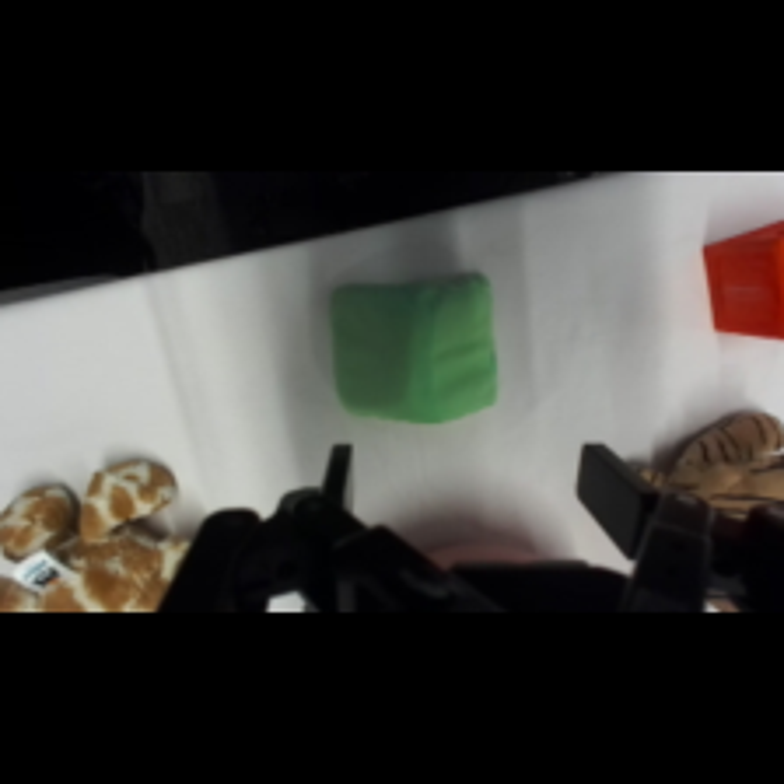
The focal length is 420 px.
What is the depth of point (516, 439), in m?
0.283
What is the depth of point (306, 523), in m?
0.101
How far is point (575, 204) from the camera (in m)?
0.251
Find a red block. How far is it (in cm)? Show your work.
Location: (743, 274)
Edge pixels: (745, 236), (745, 334)
Size in the image = 334 - 236 = 98 px
Real size ≈ 5.6 cm
Distance = focal length × real size / size in the image = 420 × 5.6 / 98 = 24.0 cm
